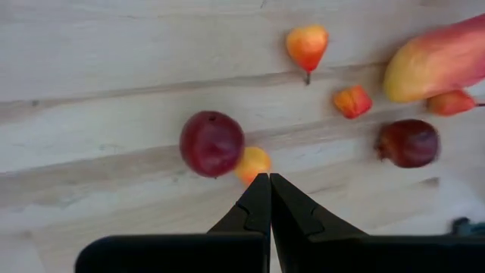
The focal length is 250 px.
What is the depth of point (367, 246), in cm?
3.5
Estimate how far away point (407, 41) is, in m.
0.23
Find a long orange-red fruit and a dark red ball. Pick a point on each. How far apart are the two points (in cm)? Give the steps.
Long orange-red fruit: pixel (436, 58), depth ~ 19.4 cm
Dark red ball: pixel (212, 142), depth ~ 16.5 cm
Difference across the image ~ 18.8 cm
Depth difference = 19.4 - 16.5 = 2.9 cm
Distance = sqrt(difference across the image**2 + depth difference**2) = sqrt(18.8**2 + 2.9**2) = 19.0 cm
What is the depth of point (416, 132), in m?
0.22
